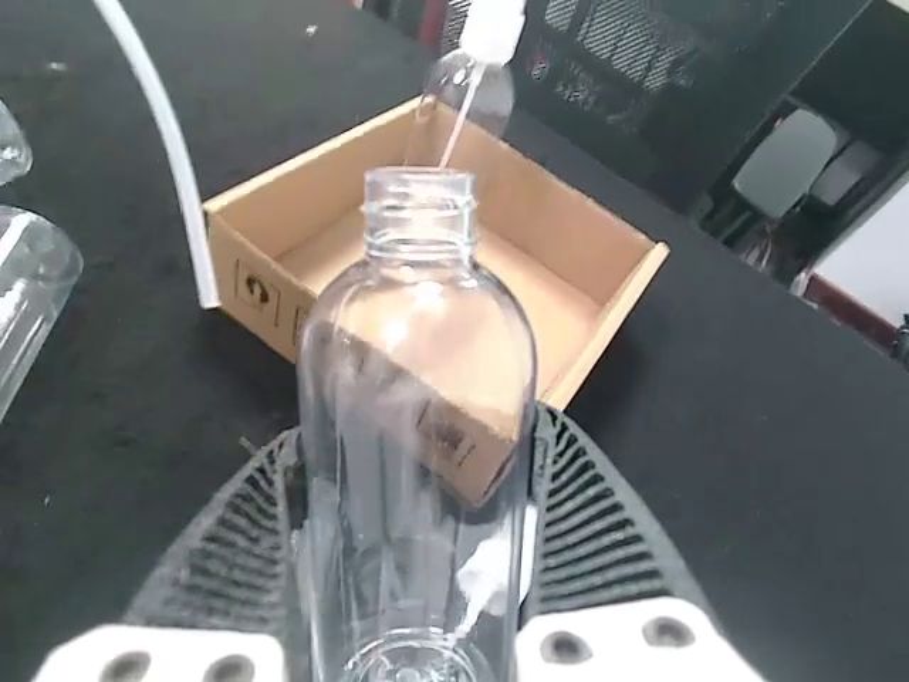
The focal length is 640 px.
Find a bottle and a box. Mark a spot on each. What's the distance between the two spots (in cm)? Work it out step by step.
Bottle: pixel (469, 81), depth ~ 27.9 cm
Box: pixel (286, 230), depth ~ 29.0 cm
Offset in the image plane ~ 10.3 cm
Depth offset = 29.0 - 27.9 = 1.1 cm
Straight-line distance = sqrt(offset in the image plane**2 + depth offset**2) = sqrt(10.3**2 + 1.1**2) = 10.4 cm
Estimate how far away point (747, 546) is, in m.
0.278
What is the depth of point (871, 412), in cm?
35.2
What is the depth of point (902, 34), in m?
0.982
